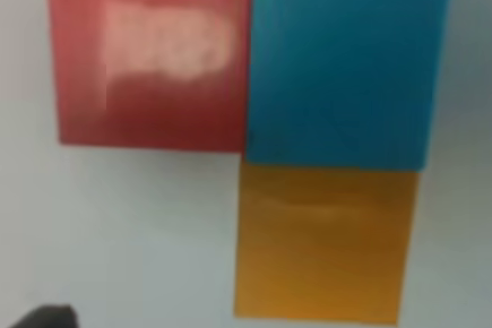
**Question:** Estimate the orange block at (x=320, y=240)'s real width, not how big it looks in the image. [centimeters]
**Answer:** The orange block at (x=320, y=240) is approximately 4 cm in width.

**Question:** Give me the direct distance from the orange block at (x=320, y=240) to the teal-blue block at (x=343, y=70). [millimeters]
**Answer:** Measured point to point, the orange block at (x=320, y=240) and the teal-blue block at (x=343, y=70) are 40 mm apart.

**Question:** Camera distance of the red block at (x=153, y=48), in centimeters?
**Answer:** Along the camera's viewing axis, the red block at (x=153, y=48) is 14 cm out.

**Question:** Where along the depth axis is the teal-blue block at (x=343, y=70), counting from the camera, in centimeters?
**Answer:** The depth of the teal-blue block at (x=343, y=70) is 14 cm.

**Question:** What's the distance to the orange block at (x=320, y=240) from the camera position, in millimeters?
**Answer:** Relative to the camera, the orange block at (x=320, y=240) sits at a depth of 156 mm.

